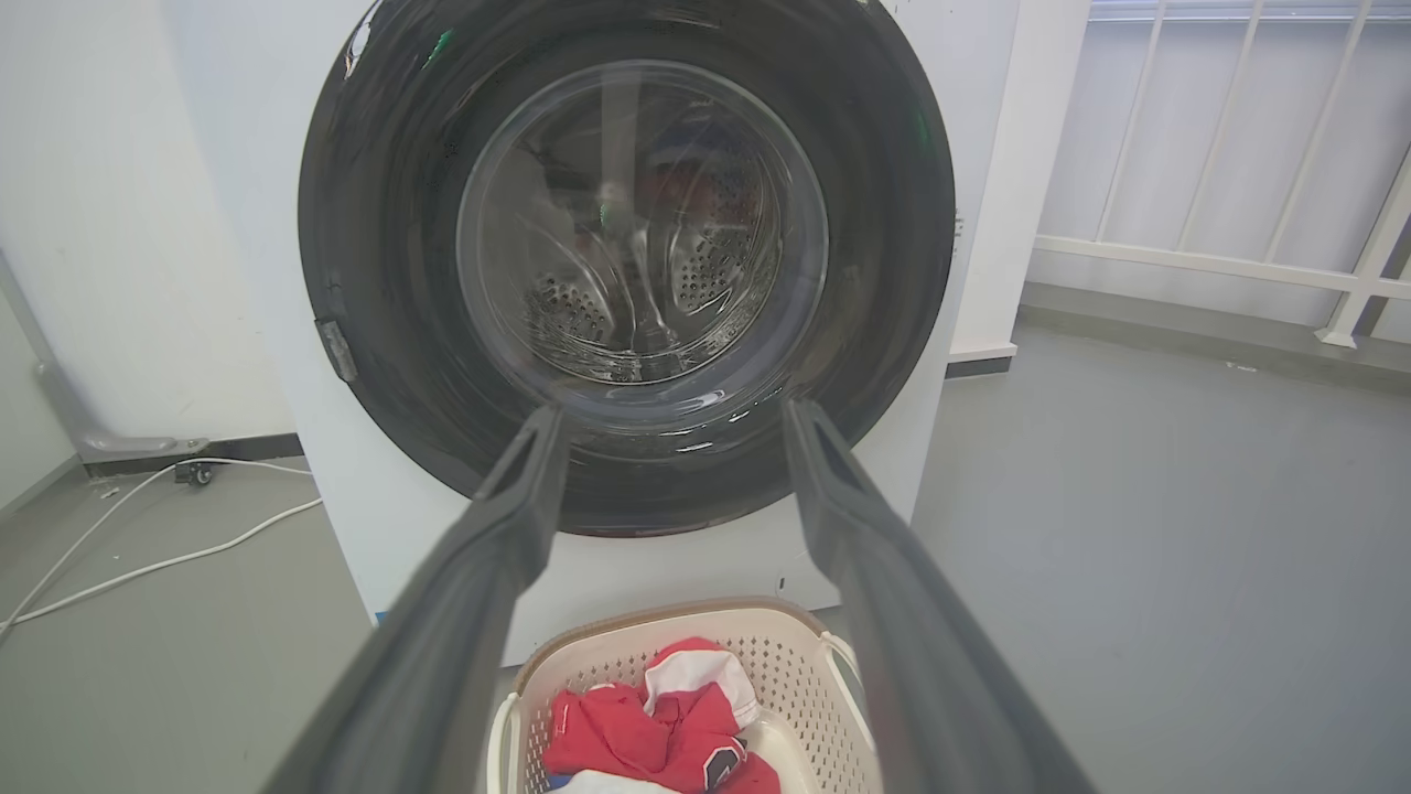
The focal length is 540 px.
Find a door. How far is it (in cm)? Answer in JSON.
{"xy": [674, 410], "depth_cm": 52.7}
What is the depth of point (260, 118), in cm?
34.2
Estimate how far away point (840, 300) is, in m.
0.470
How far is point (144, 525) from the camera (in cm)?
87.4
